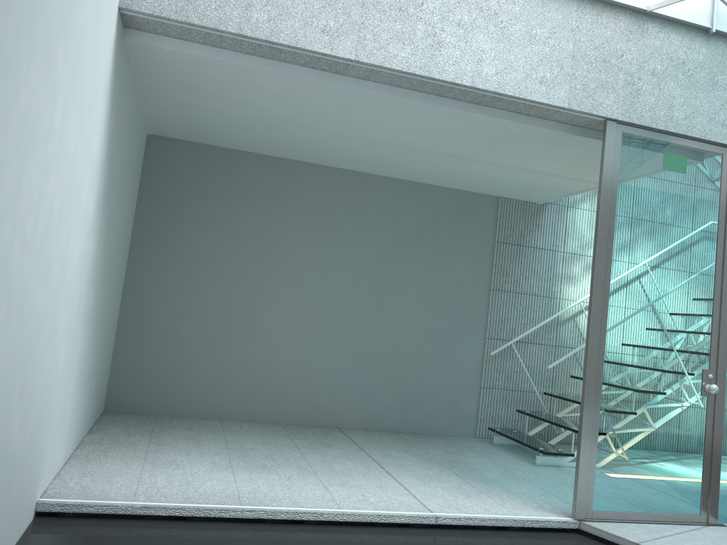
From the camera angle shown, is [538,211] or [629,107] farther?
[538,211]

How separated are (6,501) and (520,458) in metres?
3.43

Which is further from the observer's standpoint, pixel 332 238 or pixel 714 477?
pixel 332 238

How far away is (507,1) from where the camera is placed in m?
3.17

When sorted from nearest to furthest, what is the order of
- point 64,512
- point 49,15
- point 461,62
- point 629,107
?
point 49,15, point 64,512, point 461,62, point 629,107

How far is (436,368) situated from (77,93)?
3641mm

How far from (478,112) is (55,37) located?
2141 millimetres

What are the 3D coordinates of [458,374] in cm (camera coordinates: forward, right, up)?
(512, 78, -101)

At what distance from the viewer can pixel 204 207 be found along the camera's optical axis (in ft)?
15.3

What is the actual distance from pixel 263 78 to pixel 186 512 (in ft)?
6.75

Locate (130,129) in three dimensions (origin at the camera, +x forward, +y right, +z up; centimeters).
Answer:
(366, -135, 71)

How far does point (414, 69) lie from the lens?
301cm

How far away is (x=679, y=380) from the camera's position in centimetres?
333

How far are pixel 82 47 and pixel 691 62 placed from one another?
10.1 ft

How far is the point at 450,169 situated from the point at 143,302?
2.42 metres

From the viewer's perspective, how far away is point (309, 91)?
3294 millimetres

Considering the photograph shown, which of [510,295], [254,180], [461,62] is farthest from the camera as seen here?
[510,295]

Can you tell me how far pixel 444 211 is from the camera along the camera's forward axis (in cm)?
518

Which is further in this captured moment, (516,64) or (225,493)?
(516,64)

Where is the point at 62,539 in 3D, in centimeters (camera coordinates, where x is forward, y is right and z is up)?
(229, -110, -105)

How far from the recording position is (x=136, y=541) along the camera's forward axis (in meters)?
2.35

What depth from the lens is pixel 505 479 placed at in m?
3.79

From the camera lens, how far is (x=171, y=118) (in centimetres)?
412
